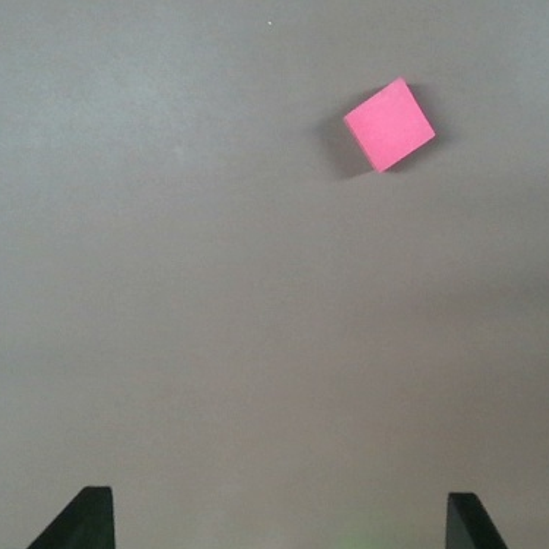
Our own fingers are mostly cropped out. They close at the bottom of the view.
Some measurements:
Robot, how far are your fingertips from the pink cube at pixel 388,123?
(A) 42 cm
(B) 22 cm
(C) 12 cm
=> (A) 42 cm
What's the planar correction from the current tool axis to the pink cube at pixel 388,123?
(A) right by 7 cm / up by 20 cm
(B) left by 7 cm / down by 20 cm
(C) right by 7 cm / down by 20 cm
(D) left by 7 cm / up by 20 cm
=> (A) right by 7 cm / up by 20 cm
